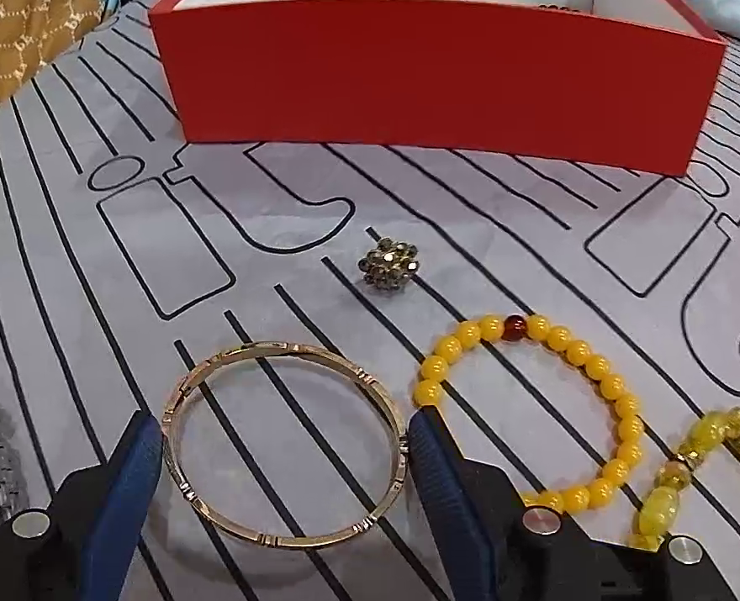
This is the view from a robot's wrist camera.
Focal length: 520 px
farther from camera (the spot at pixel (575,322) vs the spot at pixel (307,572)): the spot at pixel (575,322)
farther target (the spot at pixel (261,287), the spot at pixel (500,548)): the spot at pixel (261,287)
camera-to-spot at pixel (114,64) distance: 28 cm
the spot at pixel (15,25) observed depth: 33 cm
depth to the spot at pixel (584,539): 7 cm
